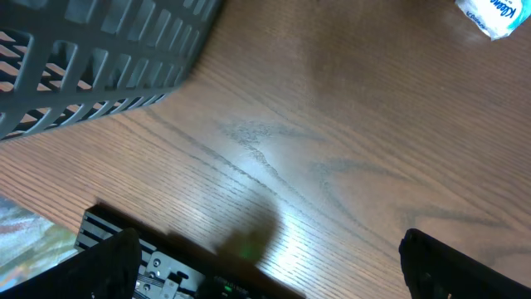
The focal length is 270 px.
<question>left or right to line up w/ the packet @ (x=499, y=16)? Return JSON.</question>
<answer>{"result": "right"}</answer>
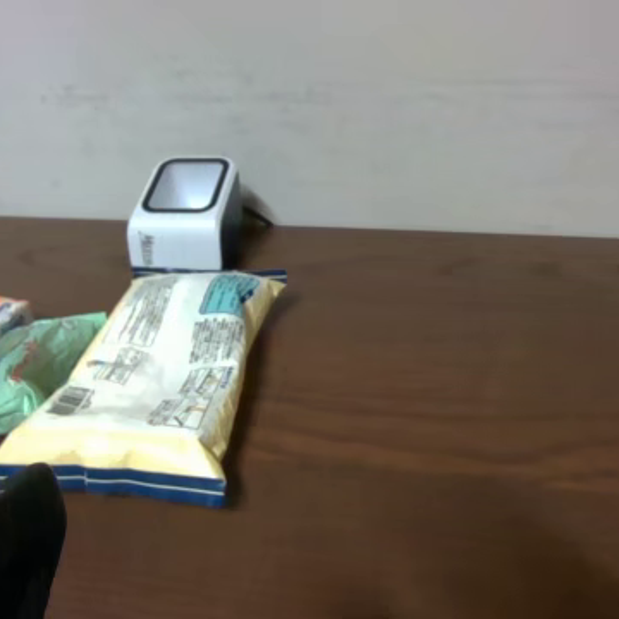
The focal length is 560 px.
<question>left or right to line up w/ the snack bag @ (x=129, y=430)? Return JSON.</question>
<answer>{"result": "left"}</answer>
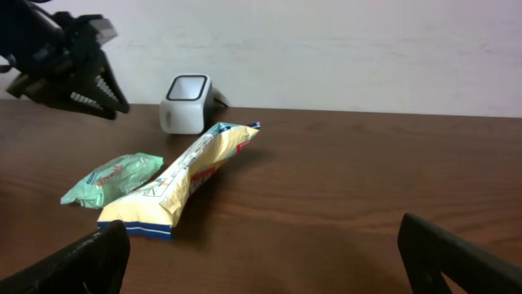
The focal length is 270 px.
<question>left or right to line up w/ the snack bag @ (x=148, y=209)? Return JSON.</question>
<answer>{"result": "left"}</answer>
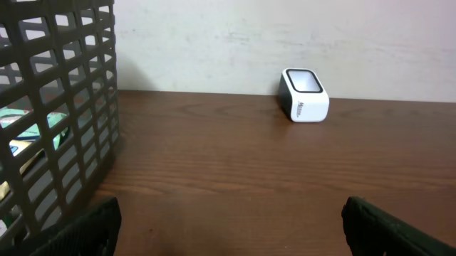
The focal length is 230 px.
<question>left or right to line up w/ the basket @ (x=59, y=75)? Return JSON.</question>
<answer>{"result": "left"}</answer>
